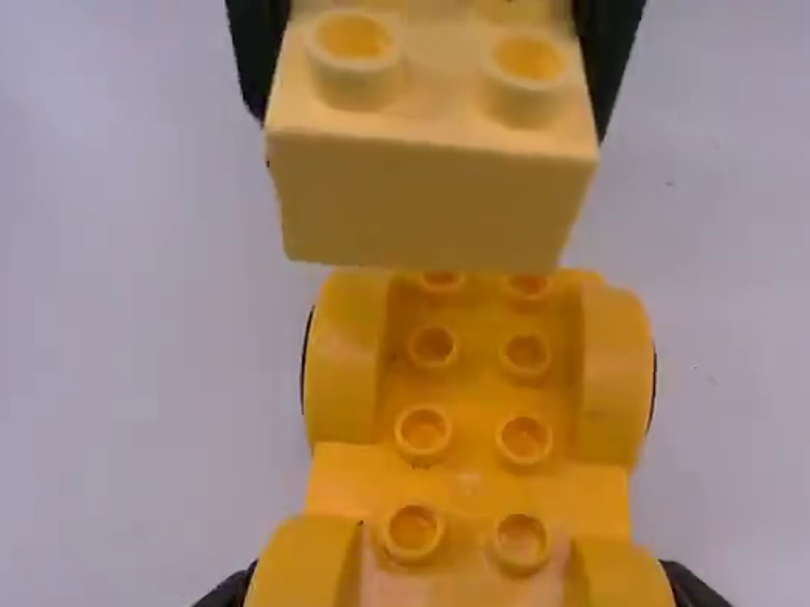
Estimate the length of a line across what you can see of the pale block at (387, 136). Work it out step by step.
Real size: about 3.2 cm
Edges: (265, 136), (597, 136)
Size in the image = 597 - 265 = 332 px
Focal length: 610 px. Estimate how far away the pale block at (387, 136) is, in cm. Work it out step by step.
Distance = focal length * real size / size in the image = 610 * 3.2 / 332 = 5.9 cm
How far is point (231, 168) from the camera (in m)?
0.154
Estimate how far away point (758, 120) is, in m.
0.185
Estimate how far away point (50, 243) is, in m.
0.137
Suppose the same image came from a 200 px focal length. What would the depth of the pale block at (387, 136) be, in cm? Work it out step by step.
Distance = focal length * real size / size in the image = 200 * 3.2 / 332 = 1.9 cm
